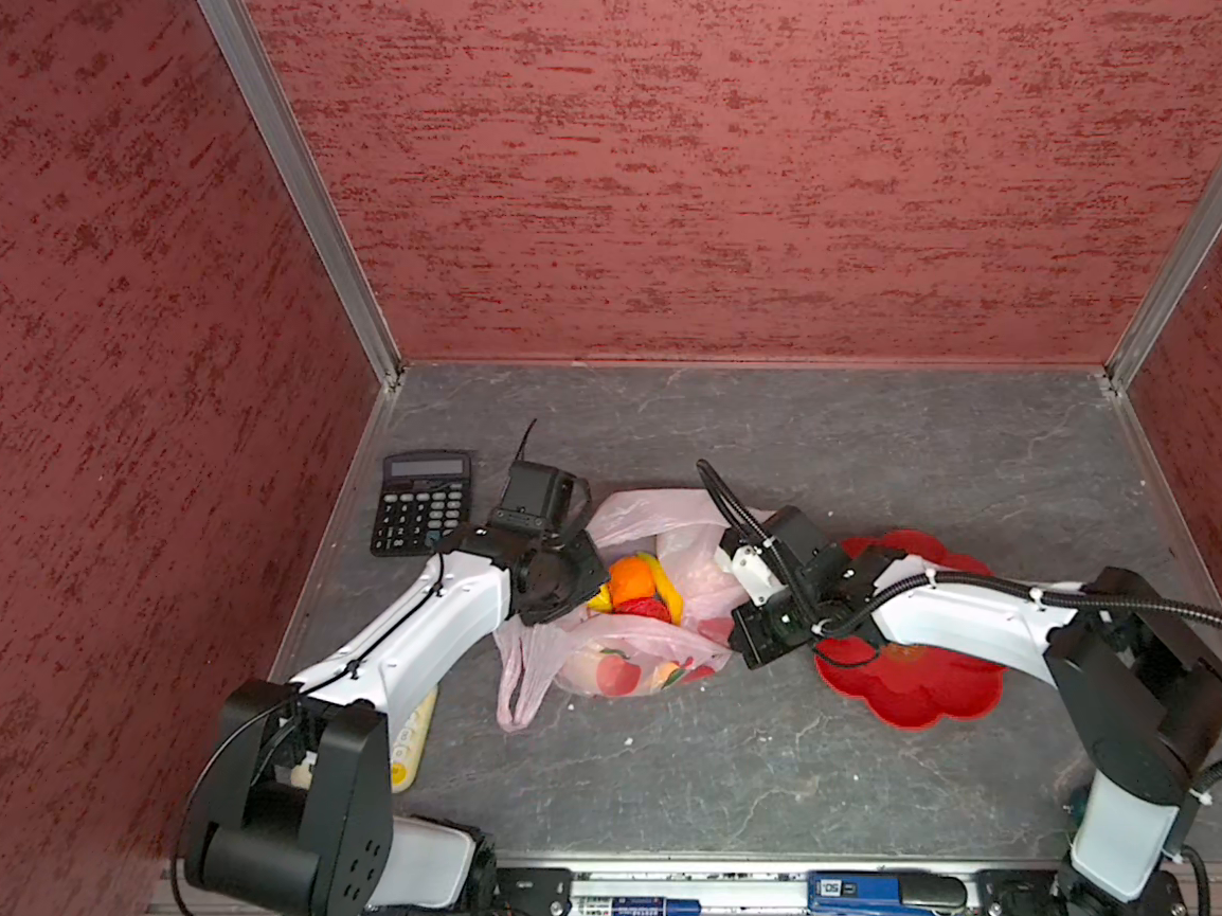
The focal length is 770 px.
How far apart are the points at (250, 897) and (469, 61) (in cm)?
83.4
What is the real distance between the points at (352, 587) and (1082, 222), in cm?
109.9
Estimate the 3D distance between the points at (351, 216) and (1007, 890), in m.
1.14
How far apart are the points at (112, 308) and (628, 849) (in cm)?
72.2
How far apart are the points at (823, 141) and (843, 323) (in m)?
0.32
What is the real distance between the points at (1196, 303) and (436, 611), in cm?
108.9
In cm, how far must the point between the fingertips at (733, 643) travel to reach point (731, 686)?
5.4
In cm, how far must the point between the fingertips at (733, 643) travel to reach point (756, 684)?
6.0
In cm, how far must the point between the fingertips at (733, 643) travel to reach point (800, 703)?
10.5
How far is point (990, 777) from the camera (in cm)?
84.5
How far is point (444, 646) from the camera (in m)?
0.54
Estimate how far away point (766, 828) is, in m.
0.81
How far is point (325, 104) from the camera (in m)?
0.94
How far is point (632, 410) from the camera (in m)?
1.19
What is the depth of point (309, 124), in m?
0.96
